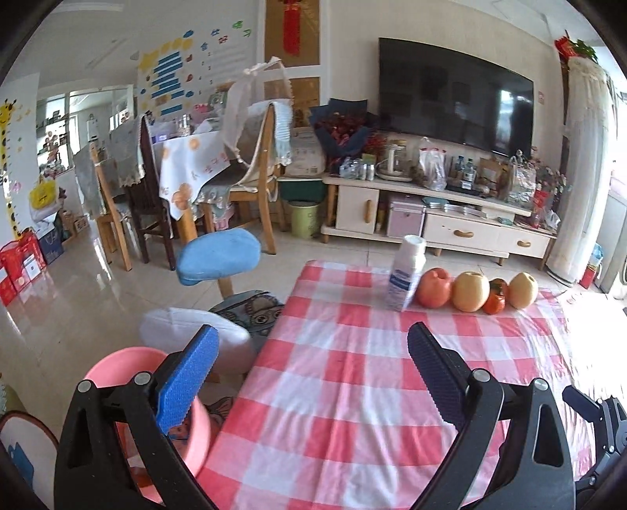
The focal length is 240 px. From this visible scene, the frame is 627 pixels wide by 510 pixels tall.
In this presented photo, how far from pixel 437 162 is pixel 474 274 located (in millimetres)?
1090

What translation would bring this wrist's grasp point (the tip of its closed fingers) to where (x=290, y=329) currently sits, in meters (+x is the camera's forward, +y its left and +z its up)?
(0.255, 0.039, -0.080)

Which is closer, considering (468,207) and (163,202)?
(163,202)

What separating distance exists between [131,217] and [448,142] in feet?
7.188

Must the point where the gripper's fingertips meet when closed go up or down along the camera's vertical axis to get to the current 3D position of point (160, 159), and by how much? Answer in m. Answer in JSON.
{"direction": "up", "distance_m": 0.539}

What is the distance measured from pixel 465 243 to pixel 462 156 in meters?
0.609

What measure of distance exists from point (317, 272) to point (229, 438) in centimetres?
38.3

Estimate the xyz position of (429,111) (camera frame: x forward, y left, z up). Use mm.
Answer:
(1232, -750, 966)

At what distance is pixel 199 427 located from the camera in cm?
19.6

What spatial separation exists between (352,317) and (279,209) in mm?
1407

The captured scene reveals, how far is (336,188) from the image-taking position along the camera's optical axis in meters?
1.427

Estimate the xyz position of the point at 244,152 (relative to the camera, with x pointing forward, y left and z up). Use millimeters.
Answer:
(1236, 400, 610)

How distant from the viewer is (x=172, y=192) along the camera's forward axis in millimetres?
1045

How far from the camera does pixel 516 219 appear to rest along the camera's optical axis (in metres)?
1.232

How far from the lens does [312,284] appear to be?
495 millimetres

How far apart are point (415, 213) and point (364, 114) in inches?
28.04

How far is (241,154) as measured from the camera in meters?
1.244

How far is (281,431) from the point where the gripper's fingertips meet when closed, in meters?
0.203

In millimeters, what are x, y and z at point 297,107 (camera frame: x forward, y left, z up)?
(1442, 122, 1056)

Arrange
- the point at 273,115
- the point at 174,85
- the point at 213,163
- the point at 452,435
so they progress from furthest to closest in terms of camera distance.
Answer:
the point at 174,85 > the point at 213,163 > the point at 273,115 > the point at 452,435

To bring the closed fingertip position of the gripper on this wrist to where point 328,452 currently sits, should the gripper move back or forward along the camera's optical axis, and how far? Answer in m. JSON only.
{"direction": "forward", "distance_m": 0.079}

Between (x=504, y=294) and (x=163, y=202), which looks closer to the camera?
(x=504, y=294)

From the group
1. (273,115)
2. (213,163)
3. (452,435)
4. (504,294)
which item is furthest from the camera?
(213,163)

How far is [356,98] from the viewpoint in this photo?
1.342 m

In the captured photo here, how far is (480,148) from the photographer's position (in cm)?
125.2

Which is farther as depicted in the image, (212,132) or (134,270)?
(134,270)

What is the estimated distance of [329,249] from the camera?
155.4 centimetres
